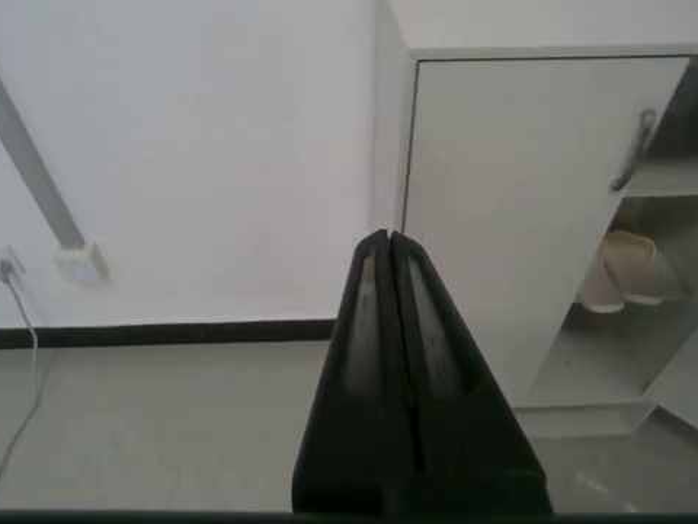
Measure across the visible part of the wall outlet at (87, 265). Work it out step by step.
True size ≈ 8.9 cm
Opposite edges: (60, 271), (104, 262)
Size in the image = √((104 - 60)² + (271 - 262)²) = 45 px
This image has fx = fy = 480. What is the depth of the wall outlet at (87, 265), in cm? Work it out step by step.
Distance = focal length × true size / size in the image = 480 × 8.9 / 45 = 94.9 cm
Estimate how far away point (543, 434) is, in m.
1.003
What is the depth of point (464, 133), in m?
0.472
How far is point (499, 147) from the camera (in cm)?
48.8
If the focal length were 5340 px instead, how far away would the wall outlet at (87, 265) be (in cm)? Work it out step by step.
Distance = focal length × true size / size in the image = 5340 × 8.9 / 45 = 1056.1 cm
